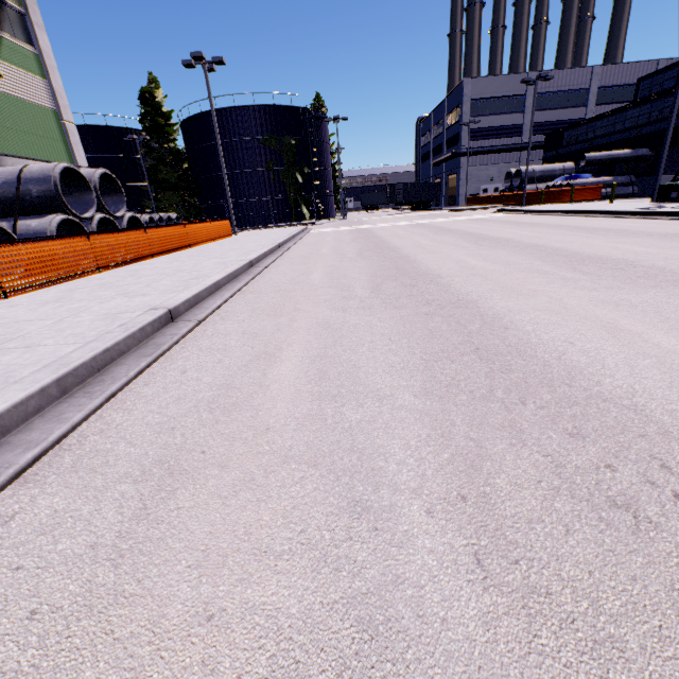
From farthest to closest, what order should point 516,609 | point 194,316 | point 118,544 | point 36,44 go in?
point 36,44 → point 194,316 → point 118,544 → point 516,609

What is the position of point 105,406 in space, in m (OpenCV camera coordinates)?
(-2.06, 0.59, 3.00)

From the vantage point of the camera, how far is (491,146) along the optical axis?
44375mm

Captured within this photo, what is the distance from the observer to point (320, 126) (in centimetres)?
4147

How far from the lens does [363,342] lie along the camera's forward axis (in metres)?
3.91

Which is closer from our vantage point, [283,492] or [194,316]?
[283,492]

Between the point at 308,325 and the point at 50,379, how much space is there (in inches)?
108

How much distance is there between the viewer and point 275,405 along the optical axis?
2779 mm

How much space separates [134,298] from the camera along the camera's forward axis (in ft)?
19.7

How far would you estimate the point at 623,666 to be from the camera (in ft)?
3.62

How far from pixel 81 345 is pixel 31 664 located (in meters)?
3.31

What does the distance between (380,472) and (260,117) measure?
43467 millimetres

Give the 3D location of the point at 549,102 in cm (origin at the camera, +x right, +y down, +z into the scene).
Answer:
(2708, -3064, 4388)

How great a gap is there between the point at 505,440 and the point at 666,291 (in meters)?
4.56

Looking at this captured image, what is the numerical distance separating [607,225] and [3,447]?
17.0 m

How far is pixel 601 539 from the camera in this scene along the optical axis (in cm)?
151

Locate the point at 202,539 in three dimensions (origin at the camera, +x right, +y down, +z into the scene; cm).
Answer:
(-68, 99, 167)

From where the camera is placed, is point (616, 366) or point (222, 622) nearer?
point (222, 622)

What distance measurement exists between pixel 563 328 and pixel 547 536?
2932mm

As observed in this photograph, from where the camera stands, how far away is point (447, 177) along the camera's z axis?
174ft

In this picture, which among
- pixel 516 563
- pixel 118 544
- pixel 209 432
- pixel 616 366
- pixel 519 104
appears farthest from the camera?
pixel 519 104

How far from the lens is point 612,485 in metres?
1.77

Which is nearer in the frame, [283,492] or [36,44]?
[283,492]
